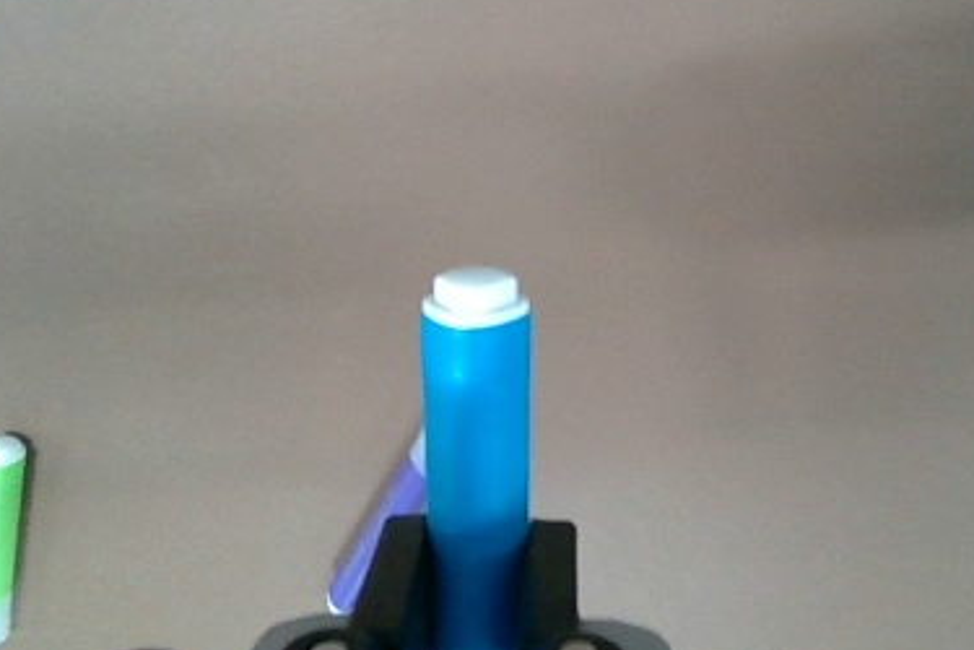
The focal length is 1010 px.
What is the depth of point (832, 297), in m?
0.334
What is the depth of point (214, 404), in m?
0.392
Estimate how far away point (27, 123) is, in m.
0.343
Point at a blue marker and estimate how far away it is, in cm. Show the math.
Location: (479, 328)
Endpoints: (435, 551), (523, 551)
Span in pixels = 523 - 435 = 88 px
Physical span ≈ 1.3 cm
Distance = focal length × physical span / span in pixels = 1010 × 1.3 / 88 = 14.9 cm
